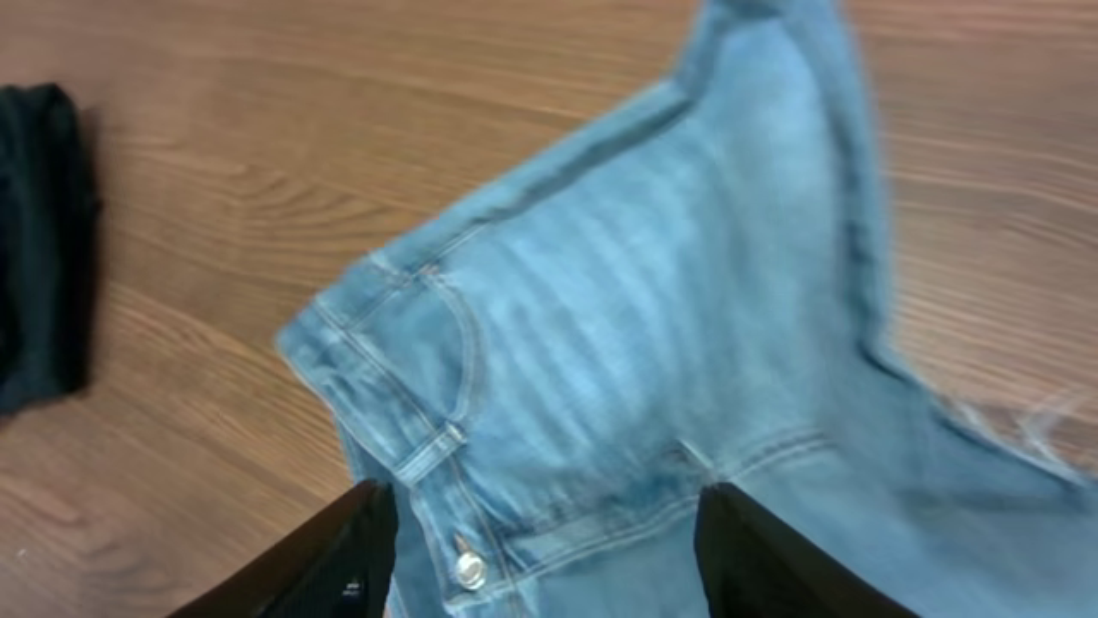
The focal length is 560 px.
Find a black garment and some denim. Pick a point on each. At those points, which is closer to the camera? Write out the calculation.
Black garment: pixel (47, 189), depth ~ 42.3 cm
Denim: pixel (601, 349), depth ~ 31.7 cm
Compare the depths: 31.7 < 42.3
Closer: denim
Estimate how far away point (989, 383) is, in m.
0.265
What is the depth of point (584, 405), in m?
0.312
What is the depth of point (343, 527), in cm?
7.3
